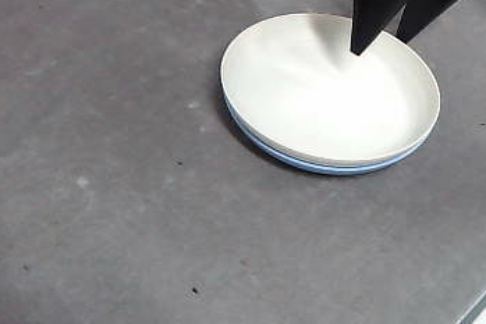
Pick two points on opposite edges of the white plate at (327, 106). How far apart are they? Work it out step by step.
Actual size ≈ 20.0 cm
Opposite edges: (226, 52), (431, 129)
Size in the image = √((431 - 226)² + (129 - 52)²) = 219 px
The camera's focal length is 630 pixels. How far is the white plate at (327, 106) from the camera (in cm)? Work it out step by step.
Depth = focal length × actual size / size in the image = 630 × 20.0 / 219 = 57.5 cm
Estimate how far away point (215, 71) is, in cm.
61.2
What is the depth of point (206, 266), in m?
0.486
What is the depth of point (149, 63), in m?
0.606
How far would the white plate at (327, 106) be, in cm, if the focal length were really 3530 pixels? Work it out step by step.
Depth = focal length × actual size / size in the image = 3530 × 20.0 / 219 = 322.4 cm
